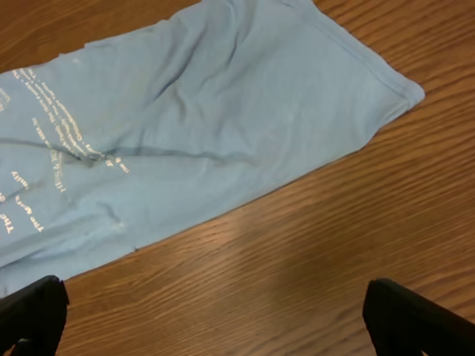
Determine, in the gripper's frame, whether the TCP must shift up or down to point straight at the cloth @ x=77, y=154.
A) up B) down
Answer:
B)
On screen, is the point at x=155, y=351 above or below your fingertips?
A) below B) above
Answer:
A)
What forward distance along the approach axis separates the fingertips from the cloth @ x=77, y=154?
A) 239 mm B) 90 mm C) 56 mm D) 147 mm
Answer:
A)
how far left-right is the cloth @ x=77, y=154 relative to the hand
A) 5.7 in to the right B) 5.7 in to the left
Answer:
B)
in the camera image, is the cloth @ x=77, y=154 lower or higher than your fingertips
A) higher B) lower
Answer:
A)
